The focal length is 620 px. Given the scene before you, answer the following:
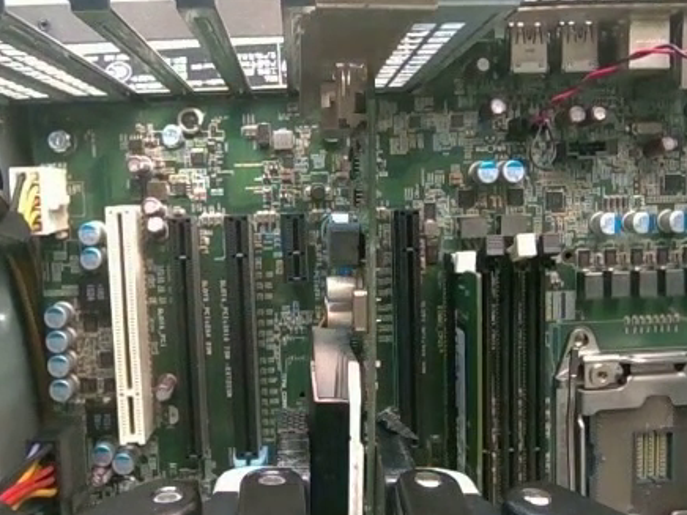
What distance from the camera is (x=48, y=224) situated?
0.671 feet

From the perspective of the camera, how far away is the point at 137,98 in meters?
0.218

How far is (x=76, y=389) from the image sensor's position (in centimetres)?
22.7

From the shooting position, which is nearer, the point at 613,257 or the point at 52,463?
the point at 52,463

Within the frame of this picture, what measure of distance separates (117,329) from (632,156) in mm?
201

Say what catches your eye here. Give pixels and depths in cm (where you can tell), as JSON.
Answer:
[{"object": "green motherboard", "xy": [232, 185], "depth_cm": 22.8}, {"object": "gpu", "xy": [334, 476]}]

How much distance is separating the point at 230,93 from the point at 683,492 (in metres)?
0.232

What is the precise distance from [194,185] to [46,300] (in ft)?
0.230

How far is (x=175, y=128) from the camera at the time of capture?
8.78 inches

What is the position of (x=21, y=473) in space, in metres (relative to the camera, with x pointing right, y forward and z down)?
(-0.105, 0.198, 0.071)

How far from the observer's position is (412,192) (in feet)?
0.764

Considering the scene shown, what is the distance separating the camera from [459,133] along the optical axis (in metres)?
0.232

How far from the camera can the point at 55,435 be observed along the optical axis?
212 millimetres

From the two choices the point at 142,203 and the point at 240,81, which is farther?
the point at 142,203

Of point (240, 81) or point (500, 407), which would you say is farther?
point (500, 407)

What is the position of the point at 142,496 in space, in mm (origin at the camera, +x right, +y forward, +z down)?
(-32, 97, 38)

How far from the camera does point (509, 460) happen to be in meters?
0.243
